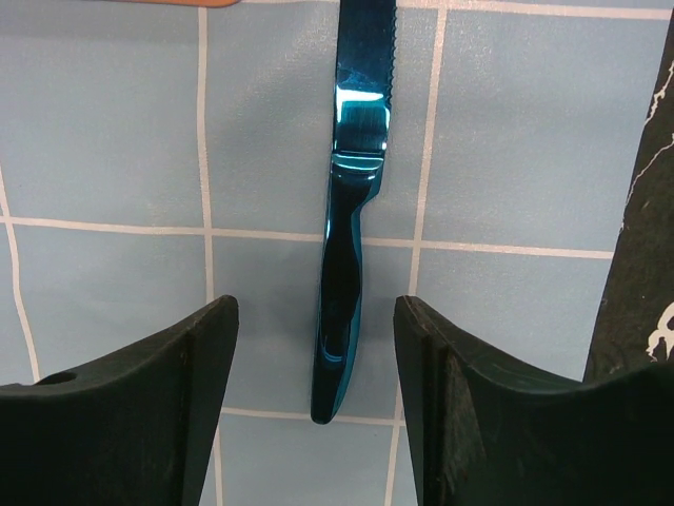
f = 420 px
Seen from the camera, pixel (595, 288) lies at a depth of 6.4 inches.
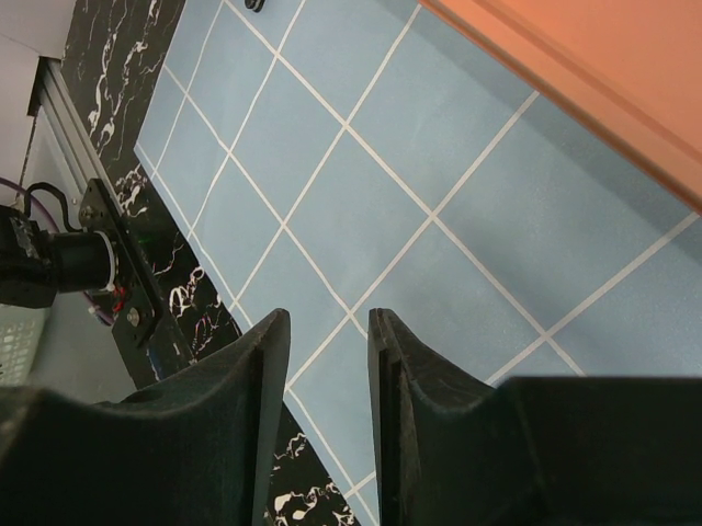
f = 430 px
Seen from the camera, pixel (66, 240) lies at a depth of 16.4 inches.
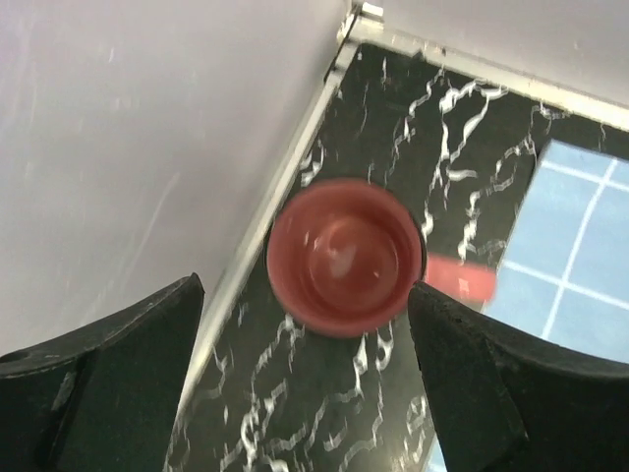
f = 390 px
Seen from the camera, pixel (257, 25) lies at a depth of 9.4 inches.
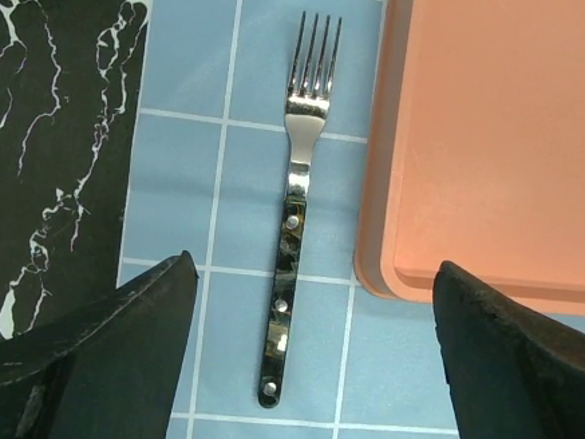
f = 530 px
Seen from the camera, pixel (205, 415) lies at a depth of 11.6 inches.
